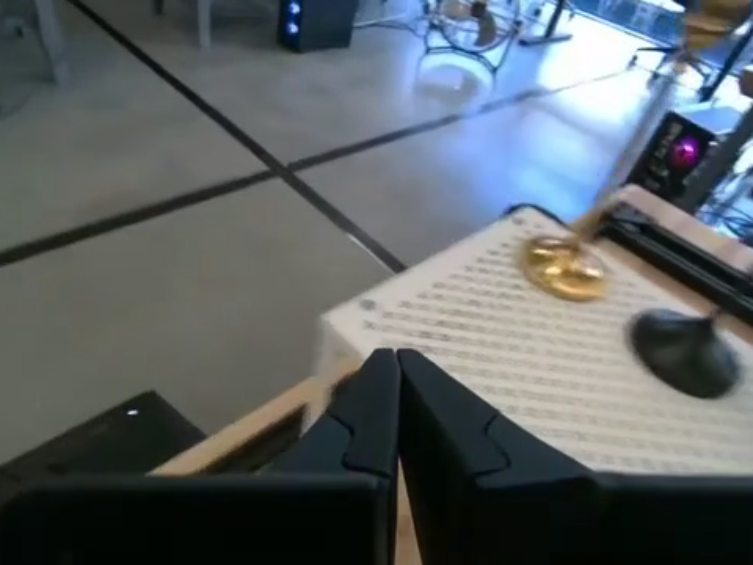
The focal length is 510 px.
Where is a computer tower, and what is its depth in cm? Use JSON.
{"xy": [305, 33], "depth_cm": 359.2}
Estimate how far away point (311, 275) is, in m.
1.834
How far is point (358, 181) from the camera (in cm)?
238.6
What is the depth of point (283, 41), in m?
3.670
